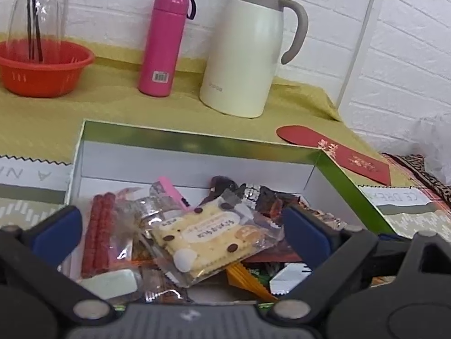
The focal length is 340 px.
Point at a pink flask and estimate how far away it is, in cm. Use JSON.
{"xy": [164, 41], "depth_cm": 60.2}
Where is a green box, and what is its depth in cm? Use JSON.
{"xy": [347, 183], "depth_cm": 34.5}
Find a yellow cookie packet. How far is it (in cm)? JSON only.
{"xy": [209, 241], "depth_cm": 23.2}
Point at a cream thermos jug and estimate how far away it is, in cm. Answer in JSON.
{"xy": [252, 53], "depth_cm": 60.0}
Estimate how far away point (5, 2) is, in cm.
57.2
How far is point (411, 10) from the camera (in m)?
0.747
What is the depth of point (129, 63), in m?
0.669
